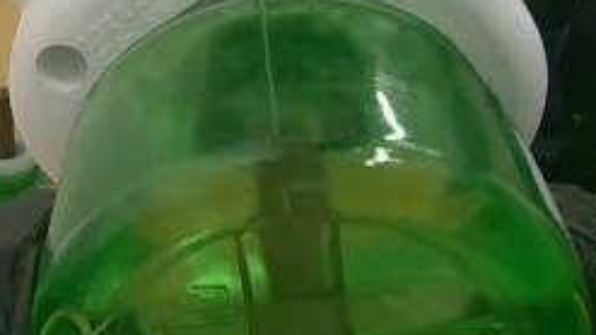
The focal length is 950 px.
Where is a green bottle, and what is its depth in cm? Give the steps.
Location: (314, 324)
Endpoints: (50, 235), (583, 302)
Size in pixels = sqrt((583 - 50)^2 + (302 - 235)^2) = 537 px
Real size ≈ 3.9 cm
Distance = focal length * real size / size in pixels = 950 * 3.9 / 537 = 6.9 cm
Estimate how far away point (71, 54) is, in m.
0.10
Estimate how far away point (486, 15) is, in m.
0.09
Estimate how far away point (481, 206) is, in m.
0.07
